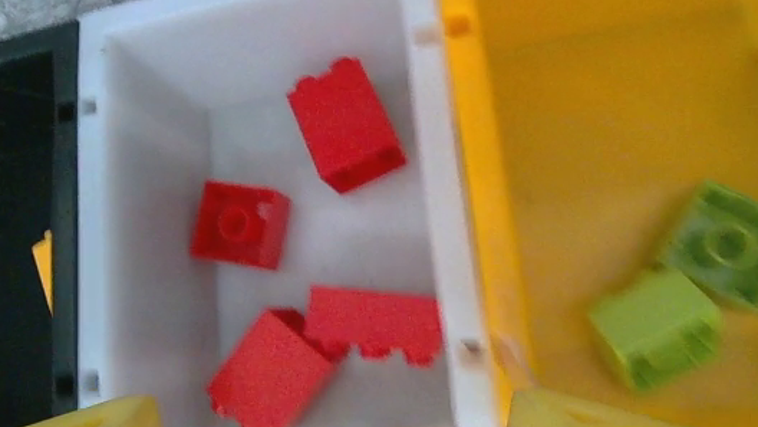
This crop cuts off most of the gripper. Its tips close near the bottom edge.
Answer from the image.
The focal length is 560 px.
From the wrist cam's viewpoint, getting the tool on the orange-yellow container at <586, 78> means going up.
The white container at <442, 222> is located 7.1 centimeters from the end effector's fingertips.
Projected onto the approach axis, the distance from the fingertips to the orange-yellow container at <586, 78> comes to 14.9 centimeters.
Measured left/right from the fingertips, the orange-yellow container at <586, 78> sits 10.0 centimeters to the right.
